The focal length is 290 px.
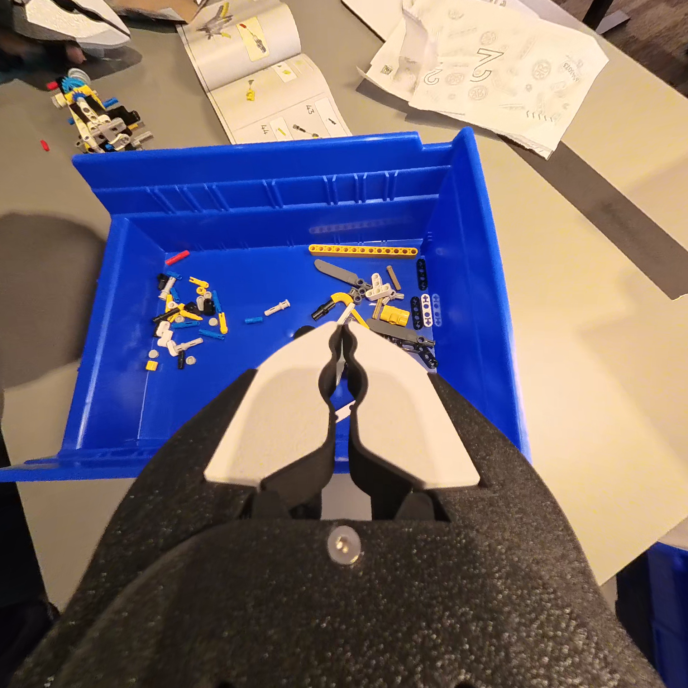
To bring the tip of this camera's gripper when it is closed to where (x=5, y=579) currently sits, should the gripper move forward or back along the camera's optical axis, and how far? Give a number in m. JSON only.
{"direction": "forward", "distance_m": 0.096}

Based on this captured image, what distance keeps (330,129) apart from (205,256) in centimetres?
20.0

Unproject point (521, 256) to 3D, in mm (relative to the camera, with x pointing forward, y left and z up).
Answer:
(276, -170, 84)

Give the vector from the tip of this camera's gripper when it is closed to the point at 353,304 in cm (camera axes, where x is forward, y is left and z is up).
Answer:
(12.5, -1.0, 2.8)

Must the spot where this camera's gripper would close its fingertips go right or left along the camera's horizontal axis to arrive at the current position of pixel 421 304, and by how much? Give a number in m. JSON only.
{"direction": "right", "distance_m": 0.071}

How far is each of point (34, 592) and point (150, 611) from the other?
1.133 ft

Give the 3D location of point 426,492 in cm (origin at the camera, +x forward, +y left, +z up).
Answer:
(6.3, -1.8, -3.2)

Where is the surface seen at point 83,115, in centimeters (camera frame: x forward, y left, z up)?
(29.5, 26.6, 23.3)

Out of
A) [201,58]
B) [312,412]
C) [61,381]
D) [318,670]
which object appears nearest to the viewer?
[318,670]

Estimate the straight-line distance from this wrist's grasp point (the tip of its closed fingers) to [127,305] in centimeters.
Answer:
21.4

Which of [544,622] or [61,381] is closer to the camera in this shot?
[544,622]

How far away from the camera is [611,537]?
0.699ft

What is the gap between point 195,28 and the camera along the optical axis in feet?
1.197

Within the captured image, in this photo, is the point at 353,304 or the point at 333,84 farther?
the point at 333,84

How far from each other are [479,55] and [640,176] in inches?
8.46

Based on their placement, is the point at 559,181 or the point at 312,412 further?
the point at 559,181

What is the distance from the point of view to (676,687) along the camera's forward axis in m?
0.223

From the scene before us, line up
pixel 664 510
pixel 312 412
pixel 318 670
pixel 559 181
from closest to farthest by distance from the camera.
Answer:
pixel 318 670
pixel 312 412
pixel 664 510
pixel 559 181

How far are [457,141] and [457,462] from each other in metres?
0.216

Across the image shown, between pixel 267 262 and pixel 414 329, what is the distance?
15.7 cm

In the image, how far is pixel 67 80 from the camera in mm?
287

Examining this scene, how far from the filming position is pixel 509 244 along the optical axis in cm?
28.0

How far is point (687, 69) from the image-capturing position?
136.5cm

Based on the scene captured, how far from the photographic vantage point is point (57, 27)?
32.3 centimetres

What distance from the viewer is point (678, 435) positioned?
8.97 inches

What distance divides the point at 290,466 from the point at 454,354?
17.9 cm

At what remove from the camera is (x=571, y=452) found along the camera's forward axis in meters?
0.230
